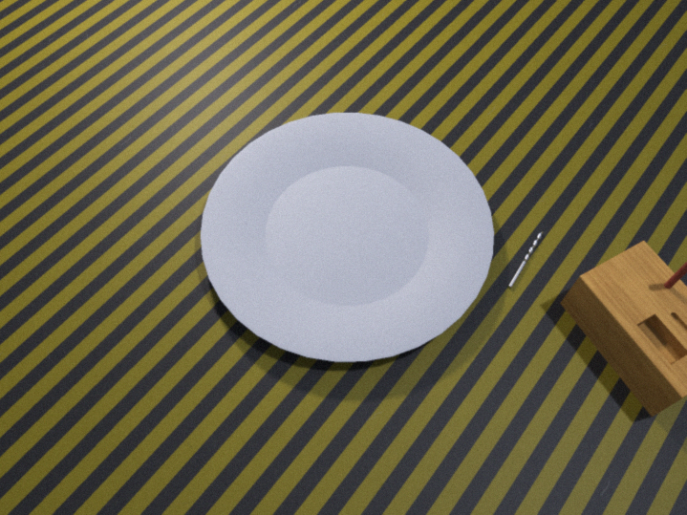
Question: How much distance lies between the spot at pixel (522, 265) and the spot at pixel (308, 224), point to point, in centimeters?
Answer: 17 cm

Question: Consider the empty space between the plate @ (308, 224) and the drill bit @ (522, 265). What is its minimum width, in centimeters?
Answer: 2 cm

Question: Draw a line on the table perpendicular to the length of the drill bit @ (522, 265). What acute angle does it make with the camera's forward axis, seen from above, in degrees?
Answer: 57°

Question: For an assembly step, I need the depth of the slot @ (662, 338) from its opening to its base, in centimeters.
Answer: 1 cm

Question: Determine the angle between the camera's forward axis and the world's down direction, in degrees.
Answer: 29°

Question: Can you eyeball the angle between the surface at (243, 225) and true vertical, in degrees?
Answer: 74°

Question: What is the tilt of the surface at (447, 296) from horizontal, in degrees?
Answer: 13°

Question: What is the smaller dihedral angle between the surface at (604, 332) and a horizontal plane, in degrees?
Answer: 90°

